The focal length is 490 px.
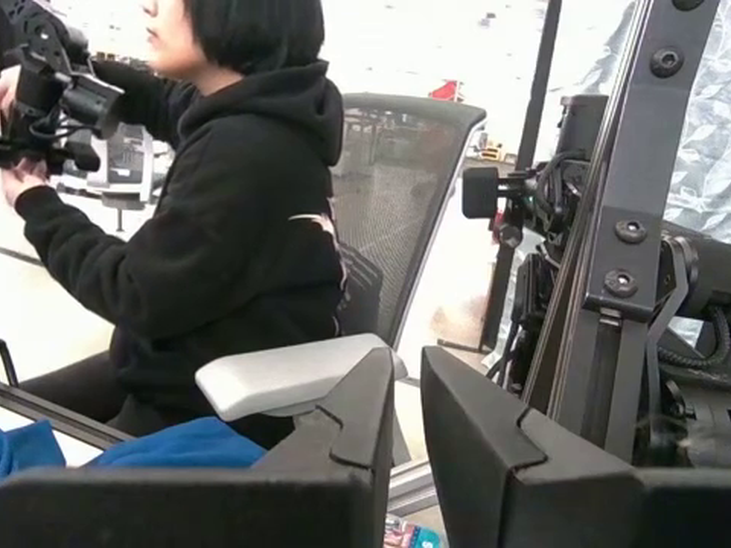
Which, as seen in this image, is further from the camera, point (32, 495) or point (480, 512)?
point (480, 512)

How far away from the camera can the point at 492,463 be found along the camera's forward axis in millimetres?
64

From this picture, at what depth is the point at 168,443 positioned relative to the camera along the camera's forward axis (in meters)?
0.290

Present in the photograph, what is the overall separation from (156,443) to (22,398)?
15.3 cm

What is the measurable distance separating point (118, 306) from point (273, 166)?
196 mm

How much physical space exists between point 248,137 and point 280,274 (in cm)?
13.4

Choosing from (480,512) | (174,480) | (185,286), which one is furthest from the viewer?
(185,286)

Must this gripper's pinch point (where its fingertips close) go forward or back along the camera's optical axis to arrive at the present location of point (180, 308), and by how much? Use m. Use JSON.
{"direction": "forward", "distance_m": 0.335}

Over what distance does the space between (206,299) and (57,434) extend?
160 millimetres

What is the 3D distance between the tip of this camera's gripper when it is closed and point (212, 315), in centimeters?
38.0

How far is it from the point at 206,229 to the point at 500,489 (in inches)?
16.51

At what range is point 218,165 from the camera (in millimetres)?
456

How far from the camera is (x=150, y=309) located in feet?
1.451

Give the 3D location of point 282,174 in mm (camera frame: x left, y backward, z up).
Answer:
(79, -473, 95)

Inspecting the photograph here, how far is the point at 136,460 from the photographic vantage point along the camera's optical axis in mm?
266

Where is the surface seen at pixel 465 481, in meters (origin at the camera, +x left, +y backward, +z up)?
(-0.015, -0.074, -0.032)

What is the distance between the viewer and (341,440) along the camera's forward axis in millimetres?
63

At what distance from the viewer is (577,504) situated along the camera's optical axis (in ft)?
0.146

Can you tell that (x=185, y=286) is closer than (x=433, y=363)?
No

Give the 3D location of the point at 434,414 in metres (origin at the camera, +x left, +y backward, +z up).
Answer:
(-0.013, -0.092, -0.026)

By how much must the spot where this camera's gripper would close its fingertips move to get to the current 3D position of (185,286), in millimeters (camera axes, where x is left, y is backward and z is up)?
(171, -330, 9)

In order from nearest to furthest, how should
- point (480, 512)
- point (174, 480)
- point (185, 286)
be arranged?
point (174, 480) → point (480, 512) → point (185, 286)

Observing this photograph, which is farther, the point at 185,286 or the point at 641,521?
the point at 185,286

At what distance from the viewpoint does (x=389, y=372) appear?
90mm

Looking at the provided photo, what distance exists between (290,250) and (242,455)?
0.767 ft

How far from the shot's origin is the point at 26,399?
1.198ft
